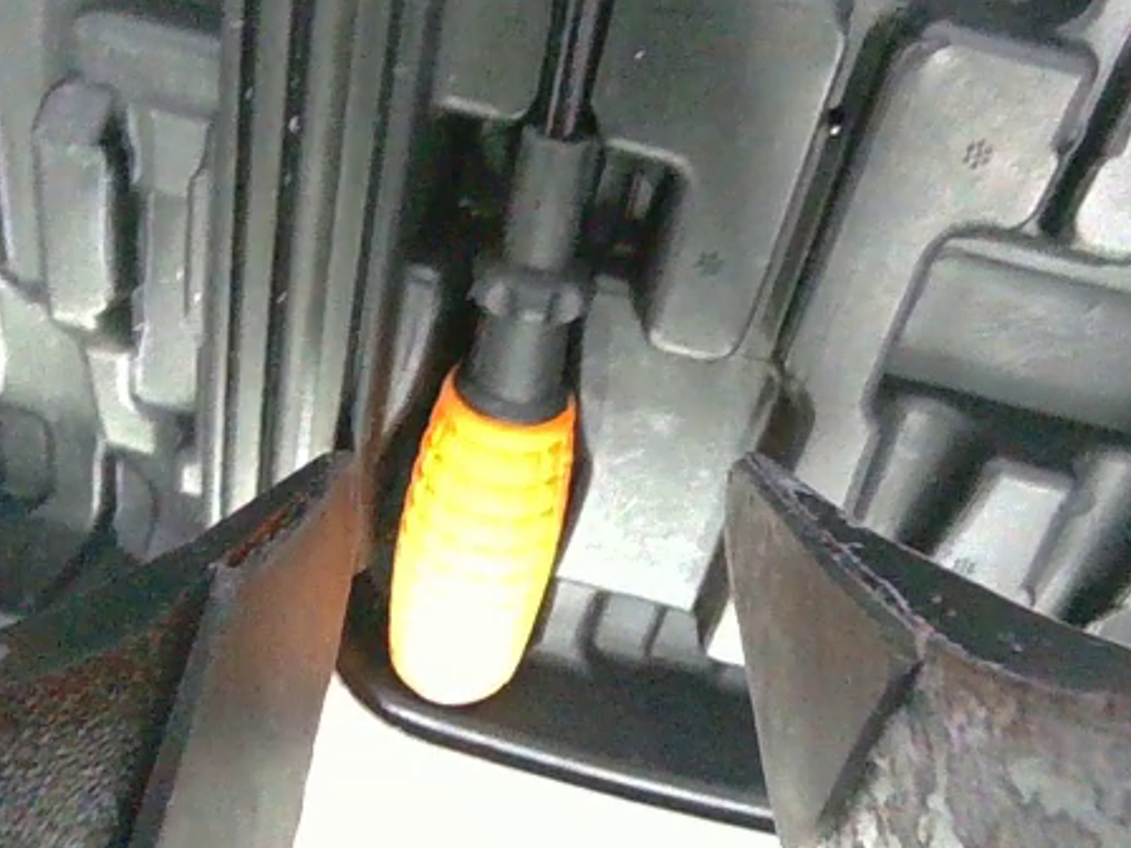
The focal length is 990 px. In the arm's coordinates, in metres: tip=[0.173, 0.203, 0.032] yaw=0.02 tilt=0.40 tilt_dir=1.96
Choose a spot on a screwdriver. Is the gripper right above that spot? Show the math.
Screwdriver: at (491, 480)
Where the gripper would land: (537, 475)
Offset right in the image ≈ -0.006 m
Offset up in the image ≈ 0.002 m
Image right, in the arm's axes = (cos(yaw), sin(yaw)) = (cos(0.02), sin(0.02)) = (1.000, 0.020)
Image up, in the arm's axes = (-sin(yaw), cos(yaw)) = (-0.020, 1.000)
Move = offset right * image right + offset up * image up = -0.006 * (1.000, 0.020) + 0.002 * (-0.020, 1.000) = (-0.006, 0.002) m
Goal = tip + move = (0.173, 0.203) + (-0.006, 0.002) = (0.167, 0.205) m
Length of the move = sqrt((-0.006)^2 + 0.002^2) = 0.006 m
Lined up (within 0.02 m)? 0.006 < 0.02, so yes
